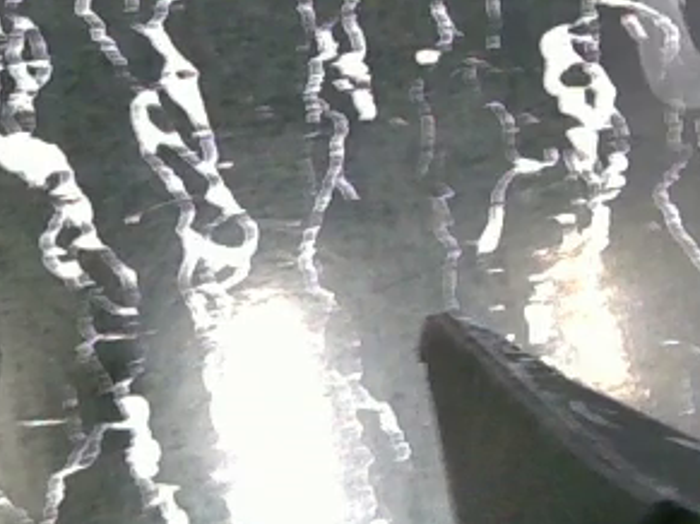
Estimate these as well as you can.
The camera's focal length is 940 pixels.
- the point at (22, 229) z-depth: 12.7 inches
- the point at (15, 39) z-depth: 12.9 inches
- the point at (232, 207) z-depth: 13.5 inches
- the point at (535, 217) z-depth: 14.8 inches
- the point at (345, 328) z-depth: 13.8 inches
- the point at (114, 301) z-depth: 13.0 inches
